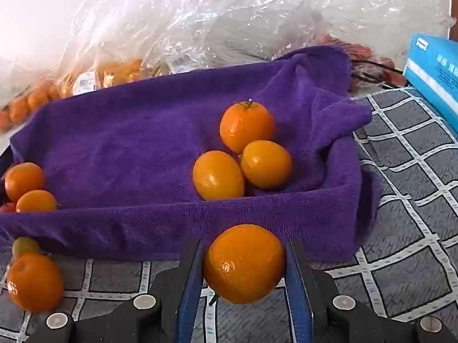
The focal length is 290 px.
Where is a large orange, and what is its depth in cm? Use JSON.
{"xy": [245, 264], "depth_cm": 10.4}
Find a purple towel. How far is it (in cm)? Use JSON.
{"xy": [118, 152], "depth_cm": 25.9}
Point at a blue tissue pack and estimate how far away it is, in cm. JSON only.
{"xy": [454, 70], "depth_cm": 20.1}
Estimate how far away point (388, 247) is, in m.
0.149
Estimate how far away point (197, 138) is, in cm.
24.6
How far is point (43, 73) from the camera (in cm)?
42.2
